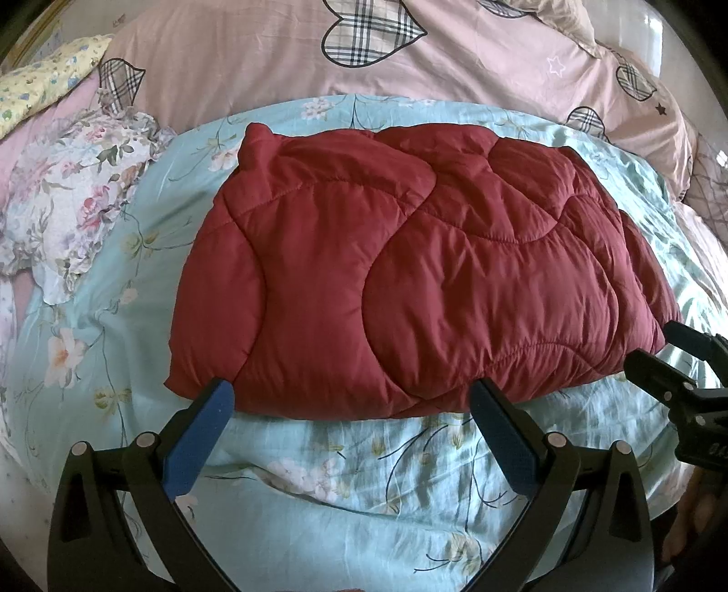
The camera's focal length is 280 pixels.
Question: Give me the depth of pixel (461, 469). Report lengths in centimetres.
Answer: 17.7 centimetres from the camera.

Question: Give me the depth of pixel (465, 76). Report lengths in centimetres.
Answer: 39.3 centimetres from the camera.

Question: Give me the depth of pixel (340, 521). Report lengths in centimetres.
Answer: 15.2 centimetres from the camera.

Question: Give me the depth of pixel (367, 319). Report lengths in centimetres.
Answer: 15.4 centimetres from the camera.

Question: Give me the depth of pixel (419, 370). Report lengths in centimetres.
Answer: 14.6 centimetres from the camera.

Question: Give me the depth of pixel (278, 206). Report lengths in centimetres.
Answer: 19.9 centimetres from the camera.

